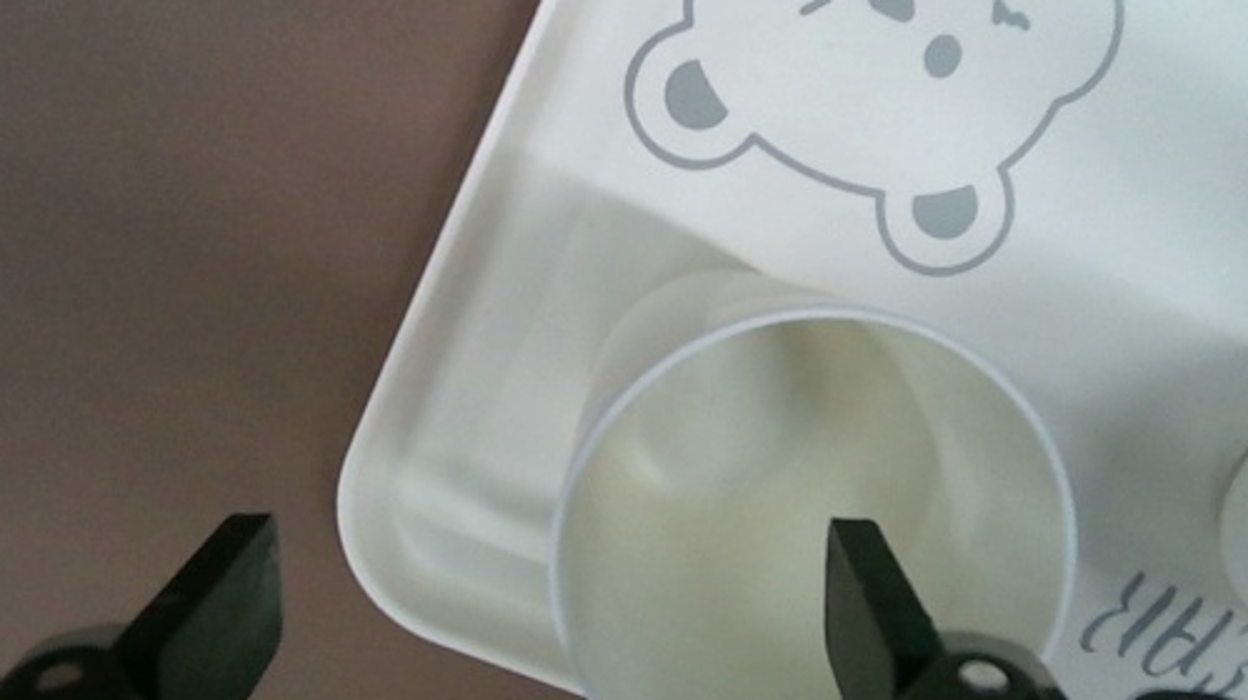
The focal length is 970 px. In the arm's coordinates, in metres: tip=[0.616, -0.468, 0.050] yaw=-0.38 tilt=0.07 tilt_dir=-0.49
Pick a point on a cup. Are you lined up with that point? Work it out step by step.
Cup: pixel (759, 411)
Where the gripper would land: (552, 574)
Error right in the image ≈ 0.048 m
Error up in the image ≈ 0.010 m
Image right, in the arm's axes = (cos(yaw), sin(yaw)) = (cos(-0.38), sin(-0.38)) = (0.929, -0.371)
Image up, in the arm's axes = (-sin(yaw), cos(yaw)) = (0.371, 0.929)
Move = error right · image right + error up · image up = 0.048 · (0.929, -0.371) + 0.010 · (0.371, 0.929) = (0.048, -0.009) m
Goal = tip + move = (0.616, -0.468) + (0.048, -0.009) = (0.664, -0.477) m
Distance to move = √(0.048² + (-0.009)²) = 0.049 m
Lined up (within 0.02 m)? 0.049 ≥ 0.02, so no
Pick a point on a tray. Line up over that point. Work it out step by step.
Tray: pixel (1109, 148)
Where the gripper would land: (552, 574)
Error right in the image ≈ 0.128 m
Error up in the image ≈ 0.067 m
Image right, in the arm's axes = (cos(yaw), sin(yaw)) = (cos(-0.38), sin(-0.38)) = (0.929, -0.371)
Image up, in the arm's axes = (-sin(yaw), cos(yaw)) = (0.371, 0.929)
Move = error right · image right + error up · image up = 0.128 · (0.929, -0.371) + 0.067 · (0.371, 0.929) = (0.144, 0.015) m
Goal = tip + move = (0.616, -0.468) + (0.144, 0.015) = (0.760, -0.453) m
Distance to move = √(0.144² + 0.015²) = 0.145 m
Lined up already (within 0.02 m)? 0.145 ≥ 0.02, so no
